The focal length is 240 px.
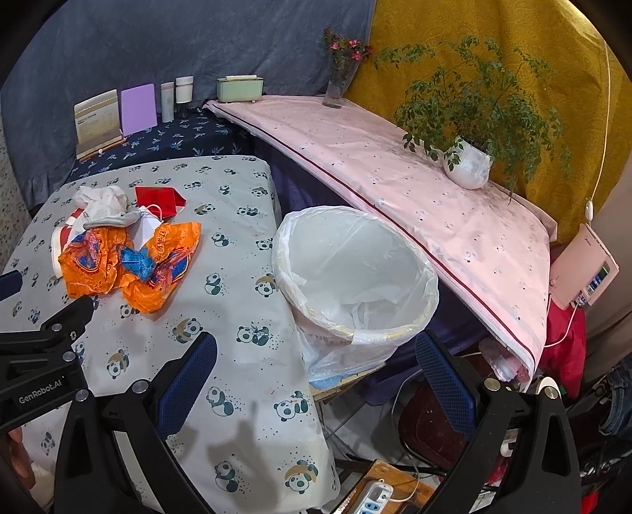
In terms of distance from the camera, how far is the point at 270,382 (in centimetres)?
22.7

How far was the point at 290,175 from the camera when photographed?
0.827m

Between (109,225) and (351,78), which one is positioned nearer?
(109,225)

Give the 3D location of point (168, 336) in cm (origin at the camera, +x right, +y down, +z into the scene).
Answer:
(-17.1, 8.0, 23.4)

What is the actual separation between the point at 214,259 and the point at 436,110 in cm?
66.6

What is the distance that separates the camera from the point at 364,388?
2.892 ft

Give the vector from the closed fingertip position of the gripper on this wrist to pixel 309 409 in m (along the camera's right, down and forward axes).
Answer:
(-0.009, 0.110, 0.091)

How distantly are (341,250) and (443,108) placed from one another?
0.527 meters

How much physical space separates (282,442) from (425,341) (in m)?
0.184

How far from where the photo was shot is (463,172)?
59.0 cm

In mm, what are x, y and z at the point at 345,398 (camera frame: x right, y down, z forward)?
(115, 553, 914)

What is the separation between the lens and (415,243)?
399 millimetres

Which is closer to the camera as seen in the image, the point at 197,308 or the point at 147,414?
the point at 147,414

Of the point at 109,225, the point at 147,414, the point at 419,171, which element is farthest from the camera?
the point at 419,171

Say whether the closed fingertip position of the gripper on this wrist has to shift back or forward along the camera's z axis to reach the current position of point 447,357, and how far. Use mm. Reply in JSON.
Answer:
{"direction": "back", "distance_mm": 48}

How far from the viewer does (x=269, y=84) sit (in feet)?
3.172

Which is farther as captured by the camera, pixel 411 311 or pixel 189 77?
pixel 189 77

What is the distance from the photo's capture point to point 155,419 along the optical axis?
0.171ft

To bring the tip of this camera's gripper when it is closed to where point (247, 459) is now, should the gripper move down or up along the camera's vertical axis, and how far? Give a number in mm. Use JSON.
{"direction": "down", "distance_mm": 145}

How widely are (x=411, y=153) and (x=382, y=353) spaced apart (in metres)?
0.683

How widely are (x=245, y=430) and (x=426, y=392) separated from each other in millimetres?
493

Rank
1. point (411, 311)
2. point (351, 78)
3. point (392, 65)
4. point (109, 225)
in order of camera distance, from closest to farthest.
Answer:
point (109, 225)
point (411, 311)
point (392, 65)
point (351, 78)

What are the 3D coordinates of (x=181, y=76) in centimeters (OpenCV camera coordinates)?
(-59.8, -83.2, 70.8)

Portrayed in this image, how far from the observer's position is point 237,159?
0.537m

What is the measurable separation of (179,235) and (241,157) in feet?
1.071

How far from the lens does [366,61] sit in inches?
34.48

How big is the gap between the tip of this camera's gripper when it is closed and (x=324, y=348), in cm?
19.0
